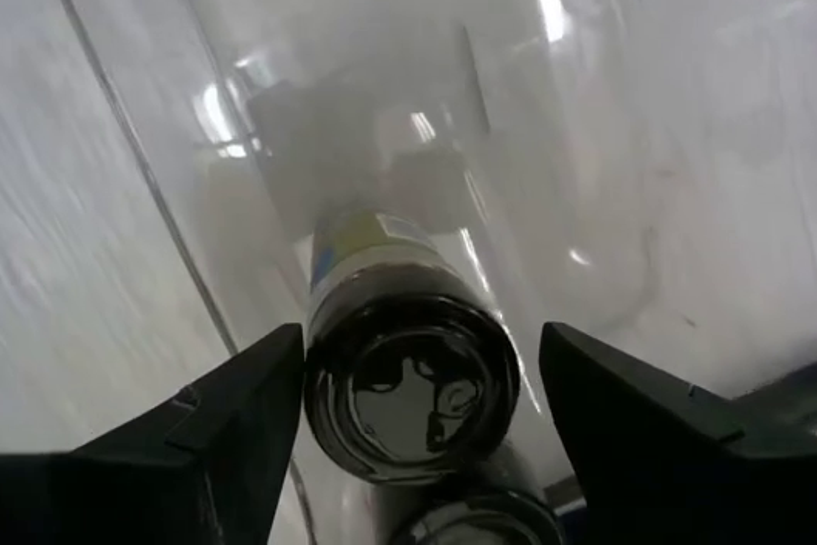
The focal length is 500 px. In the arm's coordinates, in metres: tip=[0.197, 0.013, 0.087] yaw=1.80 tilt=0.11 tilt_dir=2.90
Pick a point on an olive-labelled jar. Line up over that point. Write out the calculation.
Olive-labelled jar: at (411, 383)
Spot straight below the gripper: (435, 351)
Error right in the picture ≈ -0.007 m
Error up in the picture ≈ -0.002 m
Picture right, in the arm's axes = (cos(yaw), sin(yaw)) = (cos(1.80), sin(1.80)) = (-0.227, 0.974)
Picture up, in the arm's axes = (-sin(yaw), cos(yaw)) = (-0.974, -0.227)
Move = error right × picture right + error up × picture up = -0.007 × (-0.227, 0.974) + (-0.002) × (-0.974, -0.227) = (0.004, -0.006) m
Goal = tip + move = (0.197, 0.013) + (0.004, -0.006) = (0.201, 0.007) m
Length of the move = √(0.004² + (-0.006)²) = 0.007 m
Lined up to begin with (within 0.02 m)? 0.007 < 0.02, so yes
